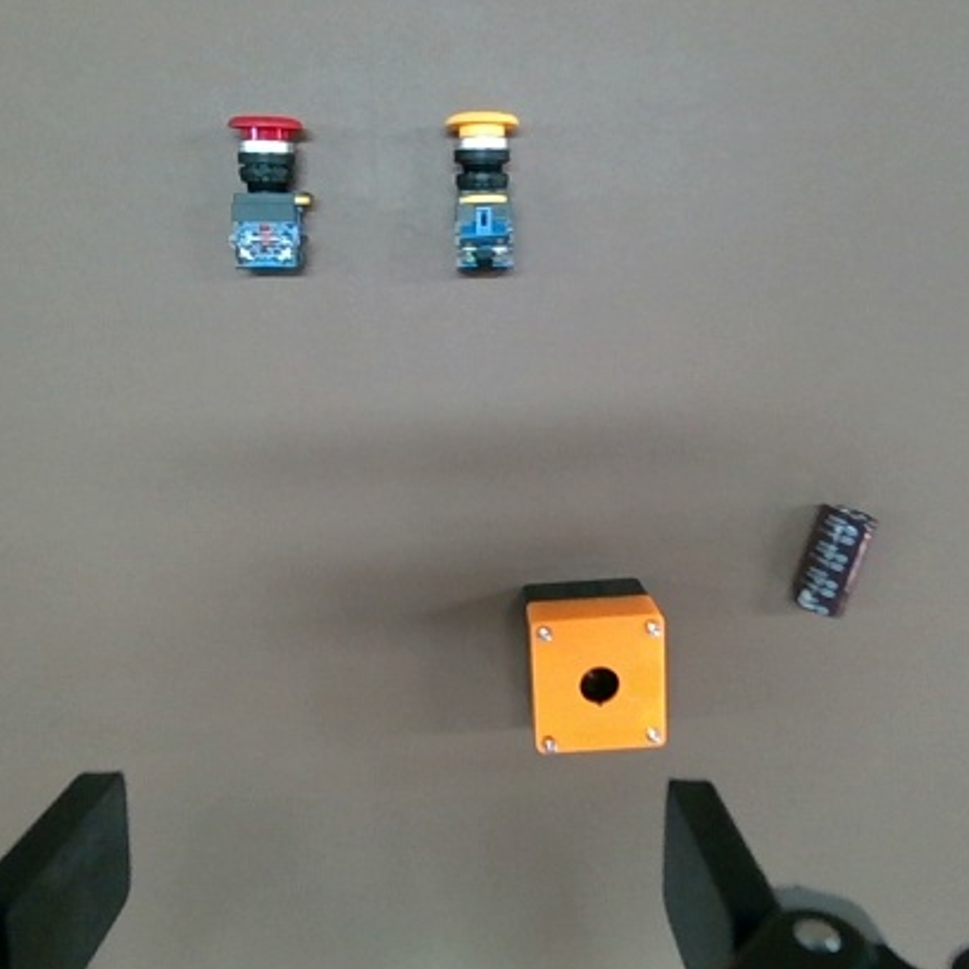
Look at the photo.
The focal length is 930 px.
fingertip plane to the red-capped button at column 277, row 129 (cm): 34
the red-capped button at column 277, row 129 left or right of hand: left
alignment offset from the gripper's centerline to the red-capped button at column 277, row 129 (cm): left: 8, up: 20
